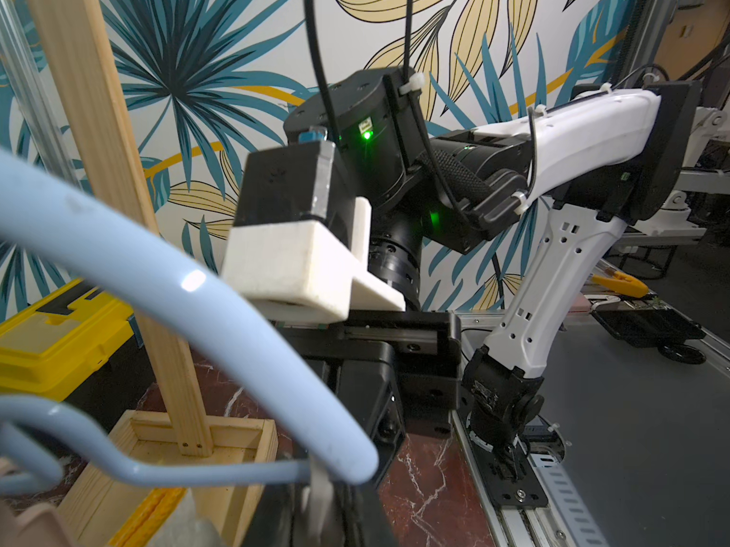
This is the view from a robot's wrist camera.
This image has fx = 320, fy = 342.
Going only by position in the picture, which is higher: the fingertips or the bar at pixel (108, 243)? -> the bar at pixel (108, 243)
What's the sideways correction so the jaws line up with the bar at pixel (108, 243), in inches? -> left 1.0 inches
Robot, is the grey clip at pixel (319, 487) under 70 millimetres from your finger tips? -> yes
